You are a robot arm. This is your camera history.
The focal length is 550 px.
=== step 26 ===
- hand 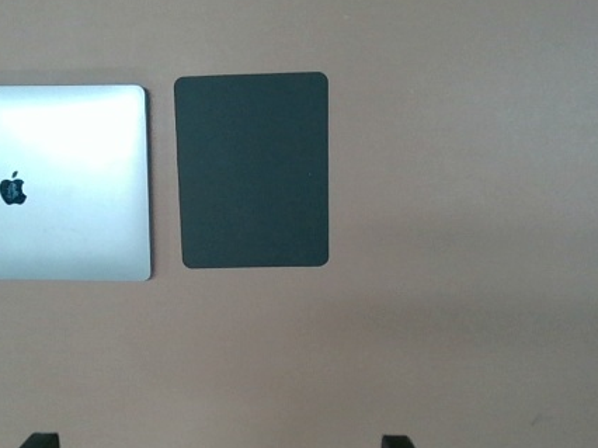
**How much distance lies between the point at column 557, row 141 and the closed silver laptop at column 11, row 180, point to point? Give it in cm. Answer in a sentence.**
The direct distance between the point at column 557, row 141 and the closed silver laptop at column 11, row 180 works out to 59.4cm.

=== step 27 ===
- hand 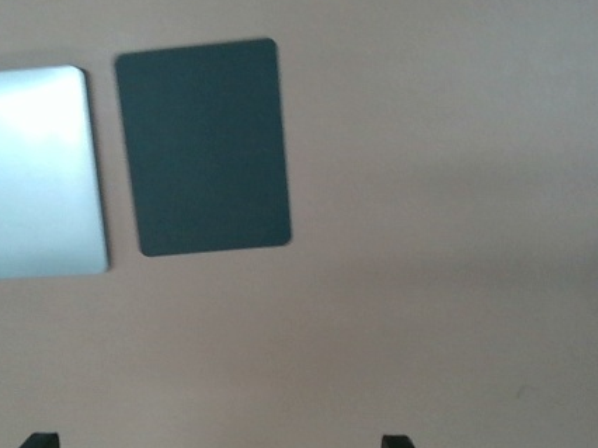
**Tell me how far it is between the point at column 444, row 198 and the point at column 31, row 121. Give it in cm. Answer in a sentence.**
distance from the point at column 444, row 198 to the point at column 31, row 121 is roughly 42.8cm

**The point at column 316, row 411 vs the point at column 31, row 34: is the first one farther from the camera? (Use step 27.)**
yep

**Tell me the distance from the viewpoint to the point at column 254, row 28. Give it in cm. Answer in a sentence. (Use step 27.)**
The point at column 254, row 28 appears at a camera distance of 53.7cm.

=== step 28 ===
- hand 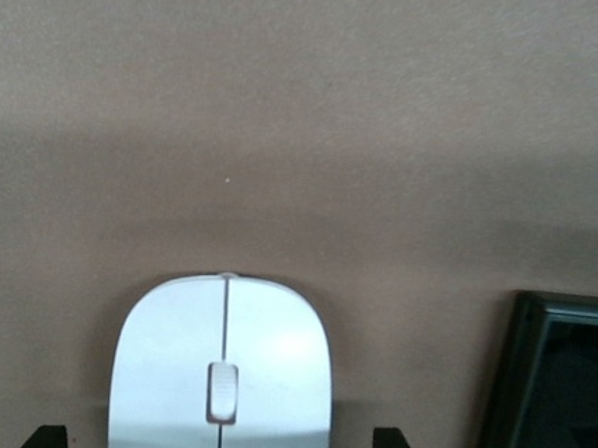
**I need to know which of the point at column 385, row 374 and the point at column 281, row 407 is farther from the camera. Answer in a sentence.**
From the camera's viewpoint, the farther of the point at column 385, row 374 and the point at column 281, row 407 is the point at column 385, row 374.

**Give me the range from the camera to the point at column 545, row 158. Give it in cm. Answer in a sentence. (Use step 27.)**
Measured from the camera, the point at column 545, row 158 is 57.7cm away.

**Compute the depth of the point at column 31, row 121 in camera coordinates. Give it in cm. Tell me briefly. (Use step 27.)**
The depth of the point at column 31, row 121 is 53.4cm.

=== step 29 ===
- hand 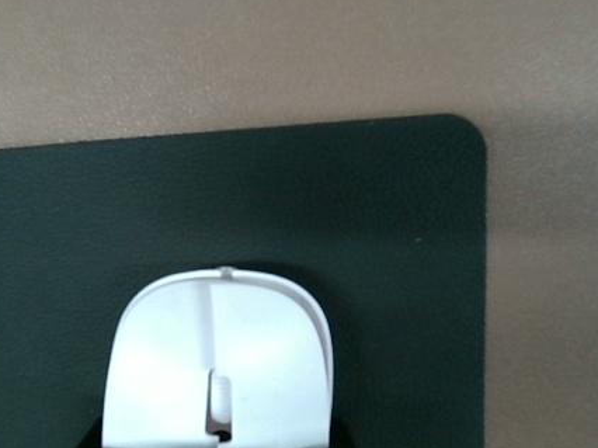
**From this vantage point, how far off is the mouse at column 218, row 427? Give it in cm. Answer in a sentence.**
Relative to the camera, the mouse at column 218, row 427 sits at a depth of 12.7cm.

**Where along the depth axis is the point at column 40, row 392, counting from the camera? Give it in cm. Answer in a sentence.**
Measured from the camera, the point at column 40, row 392 is 15.2cm away.

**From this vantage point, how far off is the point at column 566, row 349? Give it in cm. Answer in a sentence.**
Measured from the camera, the point at column 566, row 349 is 15.4cm away.

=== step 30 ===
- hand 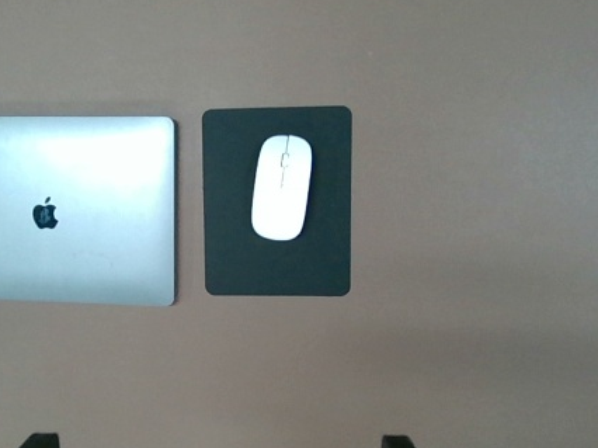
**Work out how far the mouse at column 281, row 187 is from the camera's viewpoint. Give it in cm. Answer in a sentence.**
Measured from the camera, the mouse at column 281, row 187 is 59.6cm away.

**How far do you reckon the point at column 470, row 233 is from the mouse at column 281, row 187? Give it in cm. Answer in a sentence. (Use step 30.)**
The distance separating the point at column 470, row 233 and the mouse at column 281, row 187 is roughly 21.3cm.

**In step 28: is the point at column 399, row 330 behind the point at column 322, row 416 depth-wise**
yep

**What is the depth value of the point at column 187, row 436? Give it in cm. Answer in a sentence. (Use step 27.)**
From where the picture was taken, the point at column 187, row 436 is about 61.0cm away.

